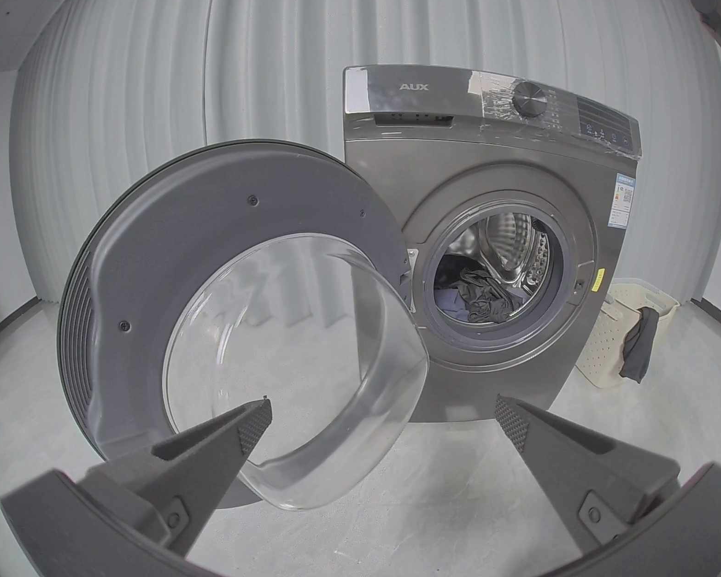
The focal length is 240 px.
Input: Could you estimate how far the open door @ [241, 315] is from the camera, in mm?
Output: 185 mm.
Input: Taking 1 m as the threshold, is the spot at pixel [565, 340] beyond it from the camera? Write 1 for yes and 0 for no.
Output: 0
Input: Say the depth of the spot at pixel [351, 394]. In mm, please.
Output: 358 mm.
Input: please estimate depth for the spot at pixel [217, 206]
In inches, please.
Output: 5.9 in.
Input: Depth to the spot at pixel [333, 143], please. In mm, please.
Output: 782 mm.
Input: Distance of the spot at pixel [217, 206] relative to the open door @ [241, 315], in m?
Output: 0.086 m.
